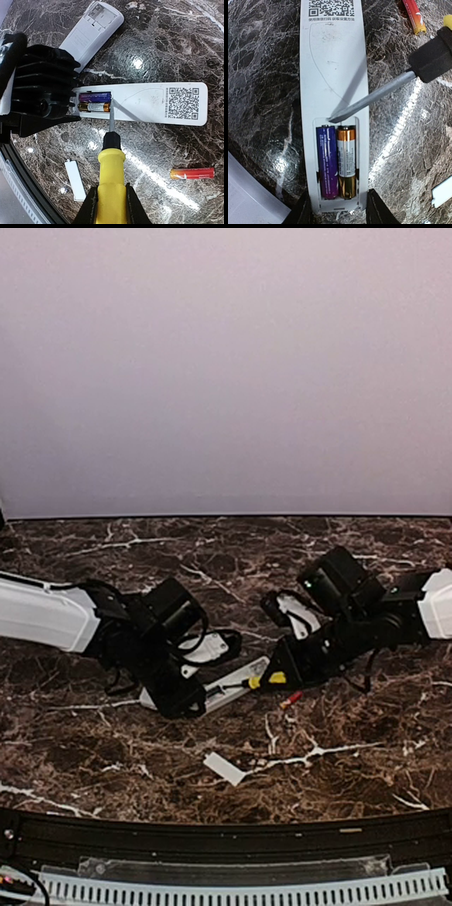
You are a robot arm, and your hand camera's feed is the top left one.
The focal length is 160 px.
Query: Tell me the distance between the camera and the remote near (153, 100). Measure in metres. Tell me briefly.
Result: 0.137m or so.
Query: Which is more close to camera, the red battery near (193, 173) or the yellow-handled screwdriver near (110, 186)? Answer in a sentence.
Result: That's the yellow-handled screwdriver.
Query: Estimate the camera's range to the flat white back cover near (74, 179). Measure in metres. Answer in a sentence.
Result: Its depth is about 0.210m.
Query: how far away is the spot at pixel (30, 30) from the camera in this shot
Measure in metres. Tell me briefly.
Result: Around 0.289m.
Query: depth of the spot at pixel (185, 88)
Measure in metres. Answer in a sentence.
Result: It's roughly 0.122m from the lens.
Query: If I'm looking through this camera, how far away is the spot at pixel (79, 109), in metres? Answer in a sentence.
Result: The depth is 0.183m.
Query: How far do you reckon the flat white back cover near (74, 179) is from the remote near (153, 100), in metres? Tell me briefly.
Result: ~0.157m
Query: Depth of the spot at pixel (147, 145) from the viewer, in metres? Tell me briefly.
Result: Close to 0.162m.
